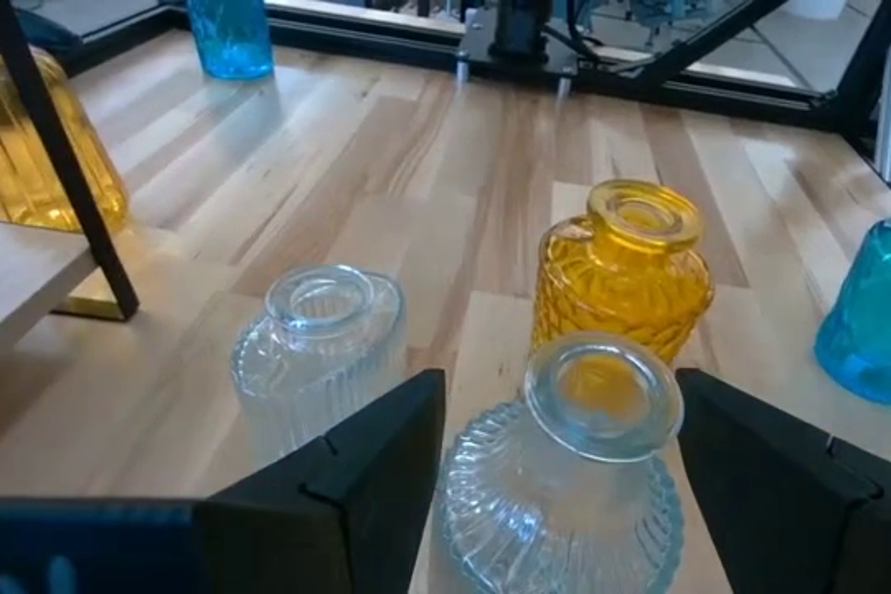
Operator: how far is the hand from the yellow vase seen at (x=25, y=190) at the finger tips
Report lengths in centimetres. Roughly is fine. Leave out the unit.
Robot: 31
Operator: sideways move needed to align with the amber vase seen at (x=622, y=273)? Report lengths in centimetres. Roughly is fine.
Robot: 3 to the right
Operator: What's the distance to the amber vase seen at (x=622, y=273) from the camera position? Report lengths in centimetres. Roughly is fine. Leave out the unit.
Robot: 20
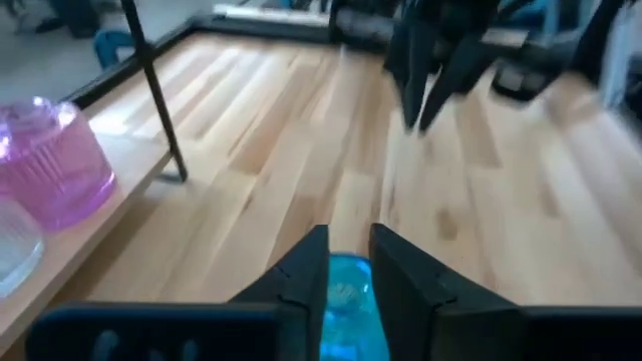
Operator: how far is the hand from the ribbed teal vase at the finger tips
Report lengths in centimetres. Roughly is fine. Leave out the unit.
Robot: 13
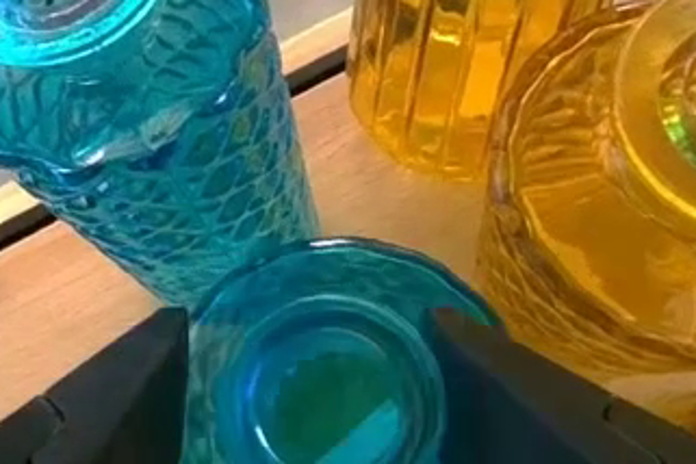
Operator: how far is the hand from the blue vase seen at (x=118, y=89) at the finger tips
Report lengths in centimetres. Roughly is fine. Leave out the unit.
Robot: 5
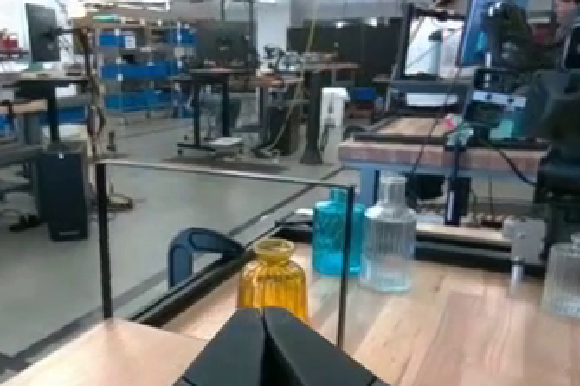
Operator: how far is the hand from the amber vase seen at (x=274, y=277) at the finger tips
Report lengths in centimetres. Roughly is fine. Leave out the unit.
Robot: 34
